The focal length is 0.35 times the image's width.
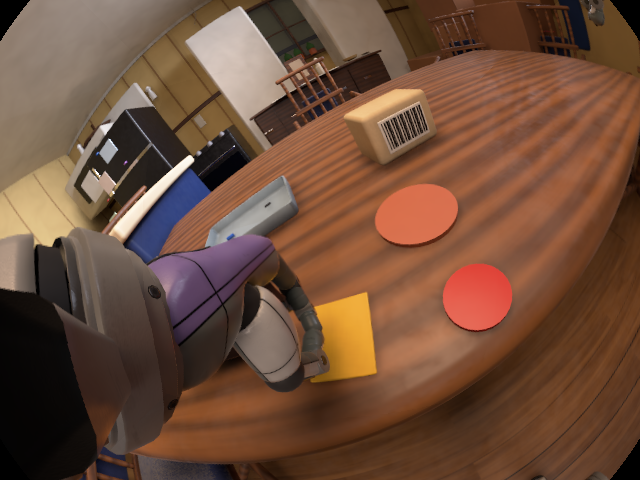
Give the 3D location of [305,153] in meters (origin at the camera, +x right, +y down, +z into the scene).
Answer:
(-0.041, -0.243, 0.605)

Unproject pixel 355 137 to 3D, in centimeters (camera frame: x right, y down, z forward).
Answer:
(6.4, -18.4, 37.7)

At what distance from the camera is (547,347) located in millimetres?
454

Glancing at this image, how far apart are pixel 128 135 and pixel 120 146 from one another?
0.606 ft

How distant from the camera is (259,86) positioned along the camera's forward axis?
232.0cm

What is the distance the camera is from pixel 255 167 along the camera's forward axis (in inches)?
31.90

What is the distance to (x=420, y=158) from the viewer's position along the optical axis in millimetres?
315

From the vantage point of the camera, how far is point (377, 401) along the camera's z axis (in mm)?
136

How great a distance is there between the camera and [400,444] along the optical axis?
0.534m

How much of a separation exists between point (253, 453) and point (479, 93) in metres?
0.763

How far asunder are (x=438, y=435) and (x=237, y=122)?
3793 millimetres

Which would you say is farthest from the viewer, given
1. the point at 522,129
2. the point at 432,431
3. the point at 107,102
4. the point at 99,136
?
the point at 107,102

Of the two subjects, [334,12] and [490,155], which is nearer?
[490,155]

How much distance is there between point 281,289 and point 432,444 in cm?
83.9

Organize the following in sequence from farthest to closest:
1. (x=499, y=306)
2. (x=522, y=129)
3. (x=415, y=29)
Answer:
1. (x=415, y=29)
2. (x=522, y=129)
3. (x=499, y=306)

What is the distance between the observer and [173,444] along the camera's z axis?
167mm

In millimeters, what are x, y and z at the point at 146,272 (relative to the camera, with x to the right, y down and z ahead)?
(-46, 9, 47)

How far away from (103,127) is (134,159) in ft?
3.015

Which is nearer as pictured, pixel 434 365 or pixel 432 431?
pixel 434 365

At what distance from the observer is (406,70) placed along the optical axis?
2.504 m

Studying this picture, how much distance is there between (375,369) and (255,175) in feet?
2.303

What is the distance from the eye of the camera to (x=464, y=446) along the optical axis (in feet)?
1.360

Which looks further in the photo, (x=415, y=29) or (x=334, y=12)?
(x=415, y=29)
